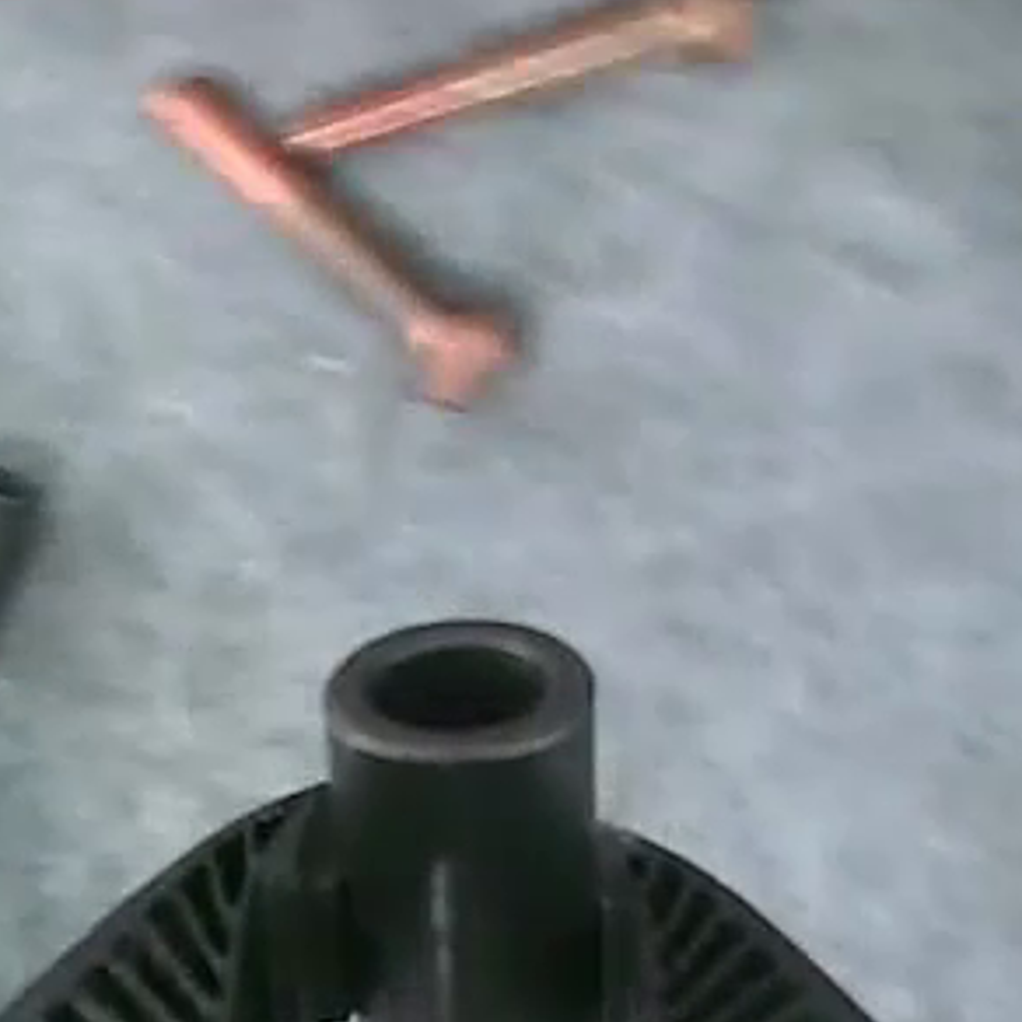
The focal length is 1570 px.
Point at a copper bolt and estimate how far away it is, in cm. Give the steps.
Position in the image: (463, 348)
Endpoints: (186, 79), (488, 381)
Size in pixels = √((488 − 186)² + (381 − 79)²) = 427 px
Physical size ≈ 7.0 cm
Distance = focal length × physical size ÷ size in pixels = 1570 × 7.0 ÷ 427 = 25.7 cm
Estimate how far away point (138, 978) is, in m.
0.10
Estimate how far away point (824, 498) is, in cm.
25.8
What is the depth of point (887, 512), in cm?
25.6
